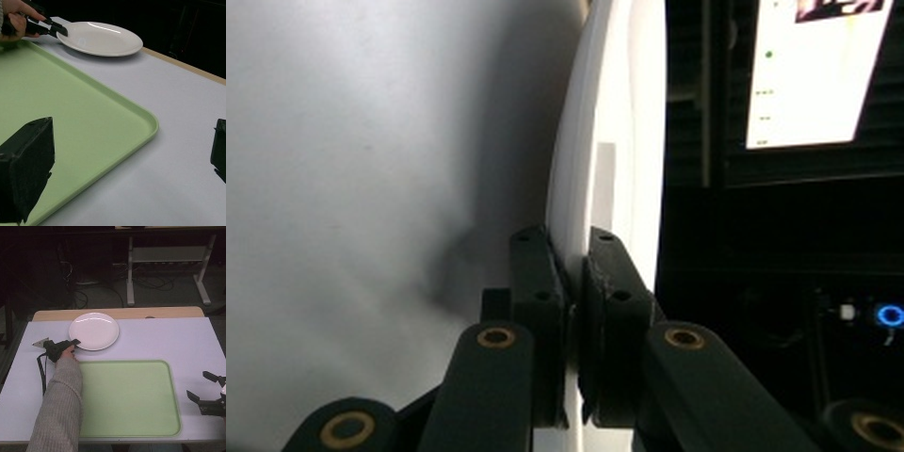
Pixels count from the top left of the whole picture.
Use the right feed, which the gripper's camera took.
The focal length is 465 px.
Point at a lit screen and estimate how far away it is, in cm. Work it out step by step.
Location: (815, 54)
Edges: (752, 59), (874, 69)
Apparent span = sqrt((874 - 752)^2 + (69 - 59)^2) = 122 px
Real span: about 33.9 cm
Depth = focal length * real span / apparent span = 465 * 33.9 / 122 = 129.2 cm
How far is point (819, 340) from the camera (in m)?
1.283
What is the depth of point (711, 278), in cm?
142.2
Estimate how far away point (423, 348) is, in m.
0.105
